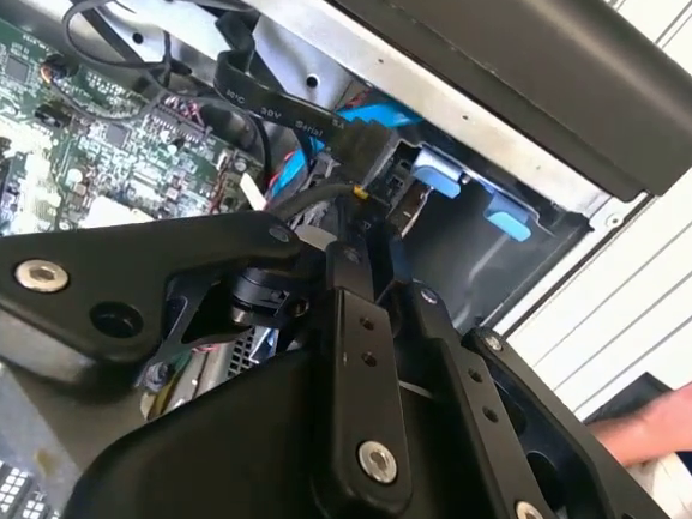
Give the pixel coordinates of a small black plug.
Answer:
(379, 179)

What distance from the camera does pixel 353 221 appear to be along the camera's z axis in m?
0.15

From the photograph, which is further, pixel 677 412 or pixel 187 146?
pixel 677 412

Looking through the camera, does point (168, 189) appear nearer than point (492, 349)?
No

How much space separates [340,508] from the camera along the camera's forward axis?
0.204 feet

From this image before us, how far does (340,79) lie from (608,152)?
0.346 feet

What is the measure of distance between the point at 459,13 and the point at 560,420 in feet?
0.32

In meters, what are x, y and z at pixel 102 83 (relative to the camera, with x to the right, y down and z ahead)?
(-0.139, -0.101, 0.267)

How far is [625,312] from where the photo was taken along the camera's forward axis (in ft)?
1.26

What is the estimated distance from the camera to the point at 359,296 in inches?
4.22

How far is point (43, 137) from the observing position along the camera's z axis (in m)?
0.28

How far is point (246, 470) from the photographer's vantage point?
0.06 m

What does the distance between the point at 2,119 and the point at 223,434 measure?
299 mm

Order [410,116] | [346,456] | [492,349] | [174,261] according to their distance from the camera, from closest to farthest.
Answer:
[346,456]
[174,261]
[492,349]
[410,116]

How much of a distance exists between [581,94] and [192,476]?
0.13 m

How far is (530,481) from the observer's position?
0.07m

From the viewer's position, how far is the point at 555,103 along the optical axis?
13.0 centimetres

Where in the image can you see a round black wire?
[304, 201]

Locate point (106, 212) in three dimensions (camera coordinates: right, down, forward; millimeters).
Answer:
(-155, -30, 304)
